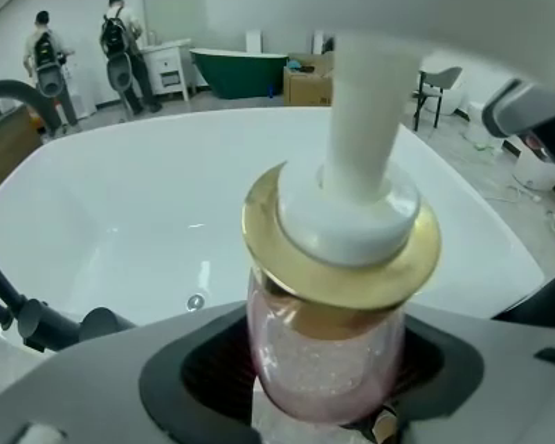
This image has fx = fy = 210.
Camera distance of point (230, 141)? Round it.
0.69 m
Which of point (429, 122) and point (161, 302) is at the front, depth-wise?
point (161, 302)
Could you check which is nearer to the camera, point (237, 46) or point (307, 345)?
point (307, 345)
